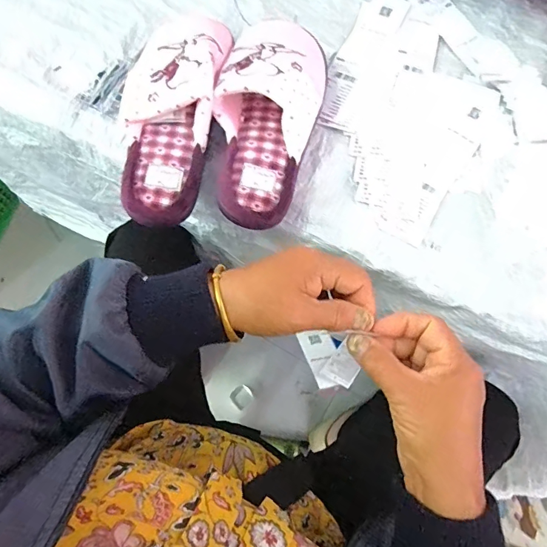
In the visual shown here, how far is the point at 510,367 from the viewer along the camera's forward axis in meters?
0.537

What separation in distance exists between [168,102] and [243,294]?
23.2 centimetres

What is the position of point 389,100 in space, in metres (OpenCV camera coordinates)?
(0.130, -0.193, 0.463)

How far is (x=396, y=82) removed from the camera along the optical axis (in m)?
0.470

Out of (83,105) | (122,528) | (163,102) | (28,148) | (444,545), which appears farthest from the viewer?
(28,148)

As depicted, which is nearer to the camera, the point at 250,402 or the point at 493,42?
the point at 493,42

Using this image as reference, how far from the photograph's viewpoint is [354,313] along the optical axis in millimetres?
316

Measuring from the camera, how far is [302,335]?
552 mm

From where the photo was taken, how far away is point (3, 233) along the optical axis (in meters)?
0.966

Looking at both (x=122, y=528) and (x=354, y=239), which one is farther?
(x=354, y=239)

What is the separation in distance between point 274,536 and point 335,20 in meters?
0.532

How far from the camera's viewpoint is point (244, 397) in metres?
0.878

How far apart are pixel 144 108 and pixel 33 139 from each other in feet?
0.597

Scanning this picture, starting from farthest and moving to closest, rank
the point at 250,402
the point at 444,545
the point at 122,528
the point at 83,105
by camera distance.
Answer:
the point at 250,402 > the point at 83,105 > the point at 444,545 > the point at 122,528

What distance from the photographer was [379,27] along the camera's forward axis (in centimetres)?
49.2

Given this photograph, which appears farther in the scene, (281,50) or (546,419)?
(546,419)

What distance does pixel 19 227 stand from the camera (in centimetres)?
98.5

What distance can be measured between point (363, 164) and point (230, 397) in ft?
1.976

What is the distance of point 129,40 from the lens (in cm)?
48.8

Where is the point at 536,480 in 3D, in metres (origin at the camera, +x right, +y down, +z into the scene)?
(0.352, 0.277, 0.553)

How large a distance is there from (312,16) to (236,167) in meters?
0.245

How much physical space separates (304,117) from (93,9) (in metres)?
0.308

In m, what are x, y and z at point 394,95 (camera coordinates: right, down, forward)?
(0.136, -0.200, 0.465)
